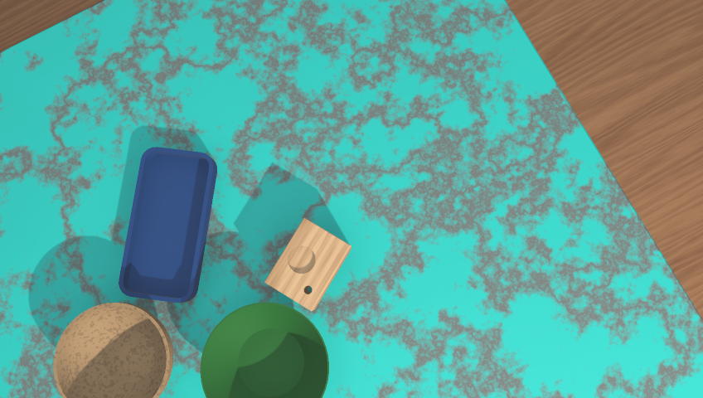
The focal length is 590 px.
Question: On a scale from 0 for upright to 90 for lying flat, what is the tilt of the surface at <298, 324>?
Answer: 33 deg.

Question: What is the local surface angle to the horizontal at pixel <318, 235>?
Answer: 0 deg.

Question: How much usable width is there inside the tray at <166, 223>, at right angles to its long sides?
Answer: 6 cm.

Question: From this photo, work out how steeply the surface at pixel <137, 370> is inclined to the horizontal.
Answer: 0 deg.

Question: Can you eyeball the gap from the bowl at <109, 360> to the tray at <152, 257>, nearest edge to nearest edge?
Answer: 1 cm.

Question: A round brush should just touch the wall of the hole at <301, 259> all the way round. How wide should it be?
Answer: 2 cm.

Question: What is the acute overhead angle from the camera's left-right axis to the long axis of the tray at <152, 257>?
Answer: 83 deg.

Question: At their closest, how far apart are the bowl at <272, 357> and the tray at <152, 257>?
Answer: 4 cm.

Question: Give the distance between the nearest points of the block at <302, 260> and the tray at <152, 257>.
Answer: 6 cm.

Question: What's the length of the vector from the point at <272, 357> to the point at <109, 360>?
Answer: 14 cm.

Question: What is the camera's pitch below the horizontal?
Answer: 82 deg.

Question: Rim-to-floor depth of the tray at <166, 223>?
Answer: 1 cm.

